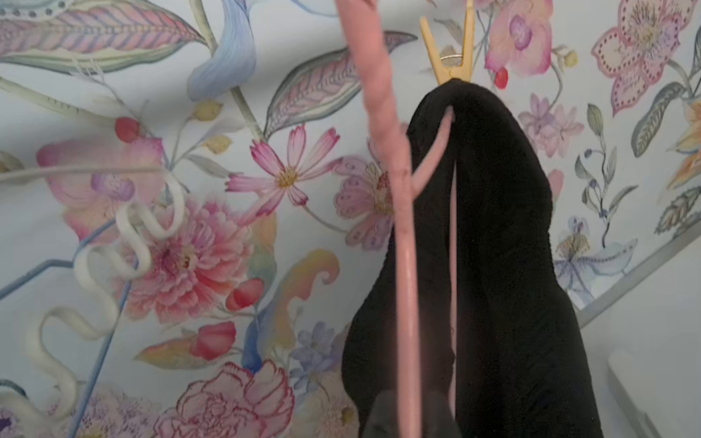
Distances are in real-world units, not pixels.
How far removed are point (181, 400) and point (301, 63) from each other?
12.92 inches

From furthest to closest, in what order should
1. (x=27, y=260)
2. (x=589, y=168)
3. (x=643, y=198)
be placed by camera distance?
(x=643, y=198)
(x=589, y=168)
(x=27, y=260)

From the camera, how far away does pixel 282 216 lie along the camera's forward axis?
44.2cm

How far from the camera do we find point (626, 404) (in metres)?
0.469

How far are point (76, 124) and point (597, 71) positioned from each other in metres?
0.515

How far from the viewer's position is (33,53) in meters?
0.332

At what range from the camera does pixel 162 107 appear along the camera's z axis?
1.213 ft

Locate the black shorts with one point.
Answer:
(500,295)

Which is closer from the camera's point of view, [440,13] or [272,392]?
[440,13]

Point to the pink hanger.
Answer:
(407, 262)

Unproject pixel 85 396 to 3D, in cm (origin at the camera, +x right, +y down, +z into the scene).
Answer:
(-22.8, 14.2, 45.4)

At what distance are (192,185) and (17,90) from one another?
0.129 m

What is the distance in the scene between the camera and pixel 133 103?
36.3 cm

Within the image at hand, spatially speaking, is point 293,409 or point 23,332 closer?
point 23,332

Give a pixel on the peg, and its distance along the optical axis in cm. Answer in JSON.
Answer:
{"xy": [468, 49], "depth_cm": 41.0}

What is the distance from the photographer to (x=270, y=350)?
50.0 cm

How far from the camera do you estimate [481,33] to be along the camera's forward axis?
1.388 feet

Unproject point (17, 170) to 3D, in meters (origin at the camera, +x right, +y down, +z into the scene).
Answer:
(-0.236, -0.036, 0.360)

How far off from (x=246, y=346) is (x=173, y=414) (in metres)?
0.089

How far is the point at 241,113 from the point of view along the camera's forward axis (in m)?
0.391
